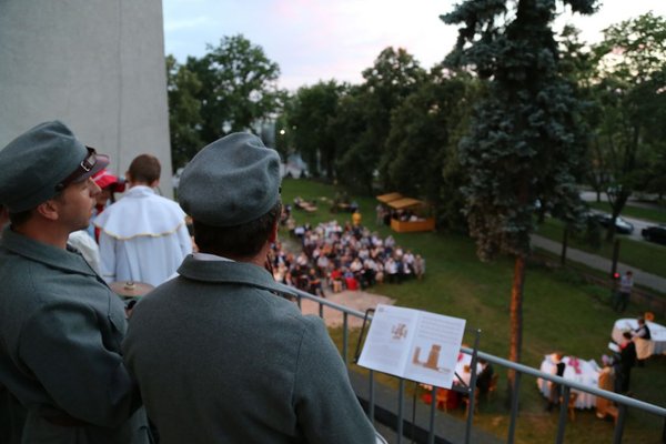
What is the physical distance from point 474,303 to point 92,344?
17660mm

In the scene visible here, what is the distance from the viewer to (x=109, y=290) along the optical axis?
71.1 inches

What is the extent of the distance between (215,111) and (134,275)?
40335mm

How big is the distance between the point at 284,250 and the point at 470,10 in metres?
16.1

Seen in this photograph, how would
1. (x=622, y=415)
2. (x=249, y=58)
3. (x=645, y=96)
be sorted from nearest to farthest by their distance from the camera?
(x=622, y=415)
(x=645, y=96)
(x=249, y=58)

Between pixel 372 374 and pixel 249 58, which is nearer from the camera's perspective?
pixel 372 374

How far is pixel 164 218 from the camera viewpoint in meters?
3.64

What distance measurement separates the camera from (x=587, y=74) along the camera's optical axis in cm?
1400

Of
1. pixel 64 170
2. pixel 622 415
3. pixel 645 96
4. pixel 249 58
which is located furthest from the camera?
pixel 249 58

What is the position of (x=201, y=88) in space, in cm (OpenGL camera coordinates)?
(-1031, 1048, -3806)

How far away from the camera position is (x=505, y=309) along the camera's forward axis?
17594 millimetres

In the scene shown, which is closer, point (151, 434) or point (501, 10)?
point (151, 434)

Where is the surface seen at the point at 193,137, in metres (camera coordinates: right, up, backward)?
(-10.08, 6.15, -35.16)

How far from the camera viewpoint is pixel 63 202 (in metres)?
1.79

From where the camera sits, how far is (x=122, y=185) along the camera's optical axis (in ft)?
20.9

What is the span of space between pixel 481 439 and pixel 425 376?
3.03 m

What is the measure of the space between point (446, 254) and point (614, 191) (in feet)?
48.0

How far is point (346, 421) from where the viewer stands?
1.20m

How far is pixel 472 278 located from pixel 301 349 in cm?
2106

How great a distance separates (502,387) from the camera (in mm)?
12391

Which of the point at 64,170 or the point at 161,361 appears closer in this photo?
the point at 161,361

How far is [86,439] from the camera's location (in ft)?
5.80

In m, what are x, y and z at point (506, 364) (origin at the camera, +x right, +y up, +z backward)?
(0.83, -0.68, -2.32)
